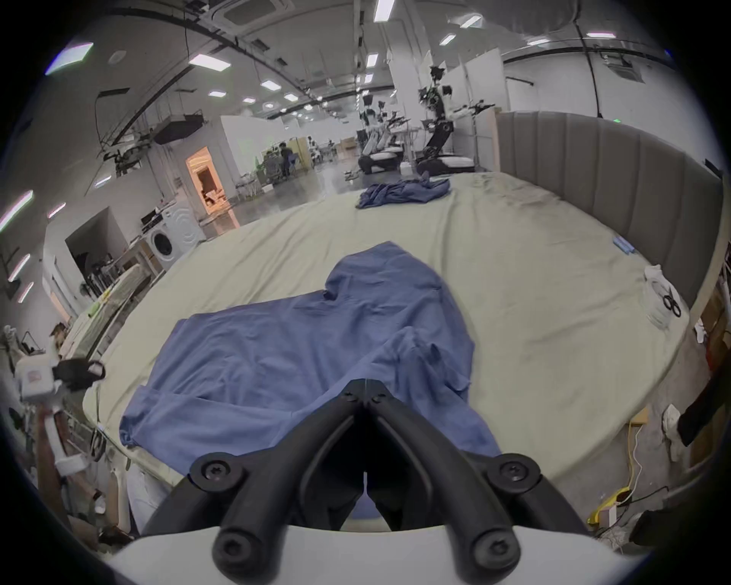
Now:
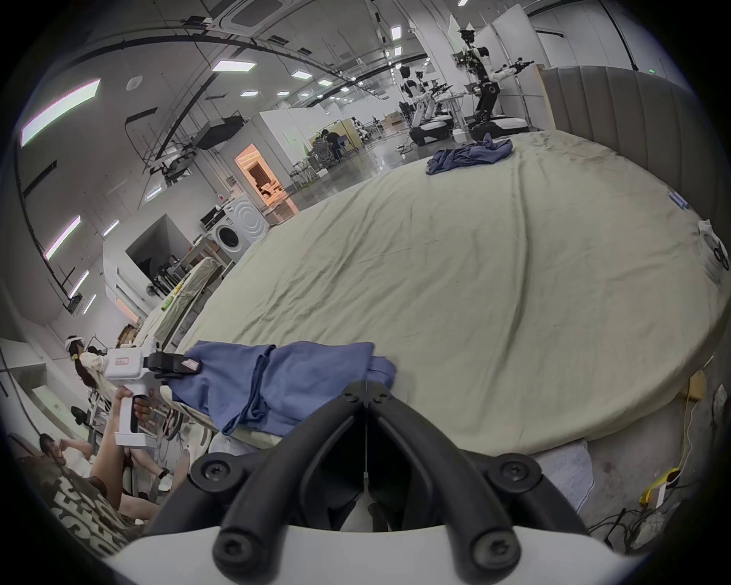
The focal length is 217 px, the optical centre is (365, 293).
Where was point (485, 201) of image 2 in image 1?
[406, 243]
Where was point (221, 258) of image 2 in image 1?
[153, 266]
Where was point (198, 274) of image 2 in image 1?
[126, 282]
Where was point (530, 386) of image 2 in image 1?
hidden
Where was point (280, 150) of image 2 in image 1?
[231, 159]
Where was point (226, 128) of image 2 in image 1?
[185, 125]
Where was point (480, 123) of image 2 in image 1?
[428, 159]
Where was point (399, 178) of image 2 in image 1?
[330, 208]
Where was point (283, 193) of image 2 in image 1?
[226, 203]
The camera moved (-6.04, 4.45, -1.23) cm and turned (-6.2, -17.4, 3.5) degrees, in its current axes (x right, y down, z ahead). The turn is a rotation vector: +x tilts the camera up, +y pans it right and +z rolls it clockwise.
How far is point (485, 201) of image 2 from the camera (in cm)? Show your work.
In image 1: (406, 243)
Lens distortion: too large to triangulate
Depth ≈ 43.0 cm
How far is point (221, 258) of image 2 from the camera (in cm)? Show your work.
In image 1: (153, 266)
Lens distortion: too large to triangulate
Depth ≈ 315.7 cm
